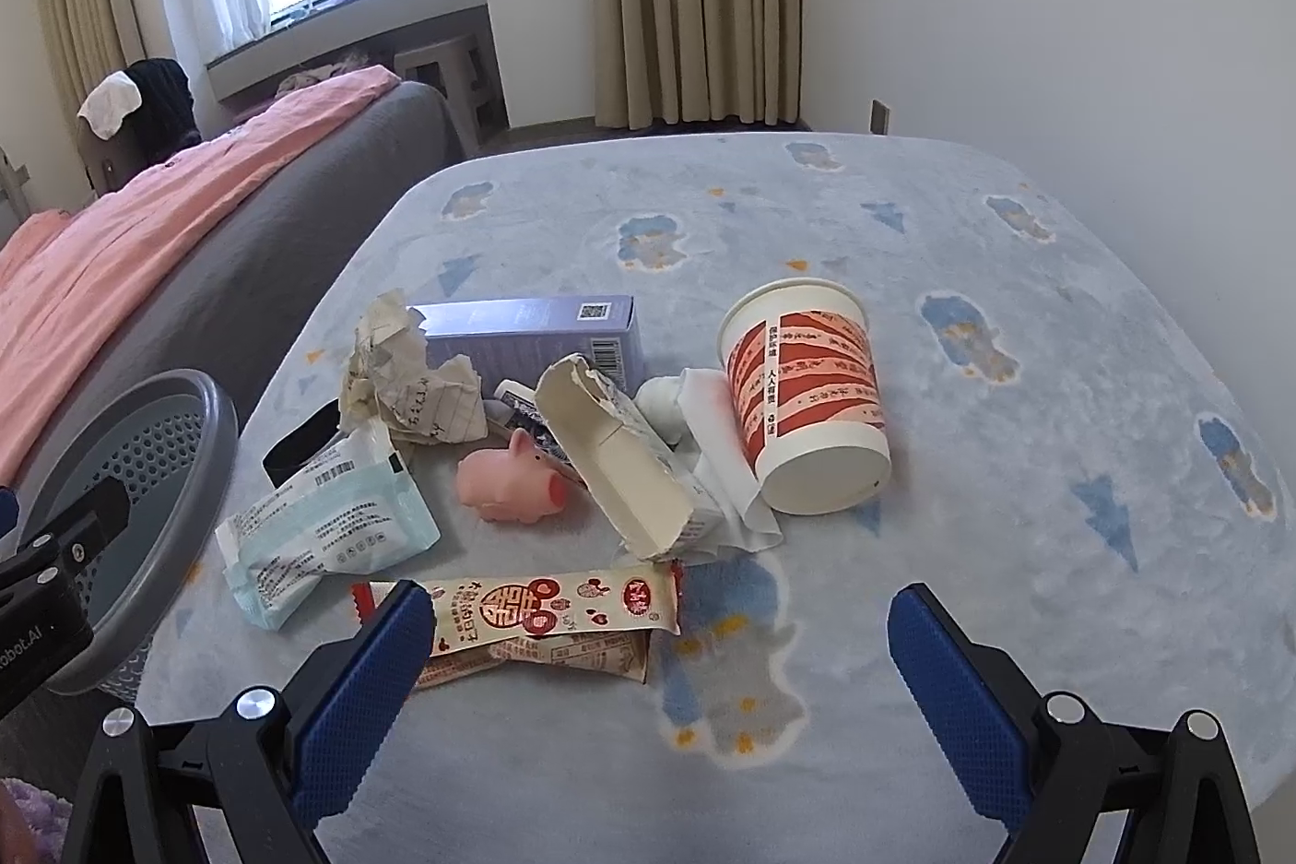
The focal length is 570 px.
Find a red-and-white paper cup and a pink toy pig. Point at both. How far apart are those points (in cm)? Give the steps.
Red-and-white paper cup: at (801, 391), depth: about 20.8 cm
Pink toy pig: at (514, 479), depth: about 22.0 cm
Gap in the image plane: about 11.6 cm
Depth gap = 22.0 - 20.8 = 1.2 cm
Total distance = sqrt(gap in the image plane^2 + depth gap^2) = sqrt(11.6^2 + 1.2^2) = 11.7 cm
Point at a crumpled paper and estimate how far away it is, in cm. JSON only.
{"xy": [409, 384], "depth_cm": 23.1}
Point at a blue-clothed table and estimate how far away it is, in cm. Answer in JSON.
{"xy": [983, 549], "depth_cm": 21.3}
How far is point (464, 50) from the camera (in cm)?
173.0
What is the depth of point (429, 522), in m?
0.226
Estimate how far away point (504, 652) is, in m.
0.172
